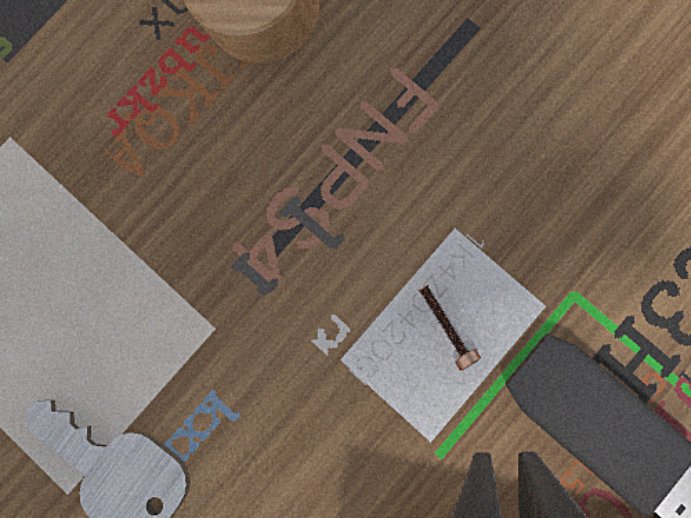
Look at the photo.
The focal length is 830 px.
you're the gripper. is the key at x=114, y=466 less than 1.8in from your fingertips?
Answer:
No.
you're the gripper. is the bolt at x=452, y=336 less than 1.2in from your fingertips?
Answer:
No.
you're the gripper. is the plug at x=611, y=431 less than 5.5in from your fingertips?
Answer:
Yes.
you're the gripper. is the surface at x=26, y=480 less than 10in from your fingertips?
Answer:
Yes.
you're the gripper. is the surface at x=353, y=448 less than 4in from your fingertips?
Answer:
Yes.
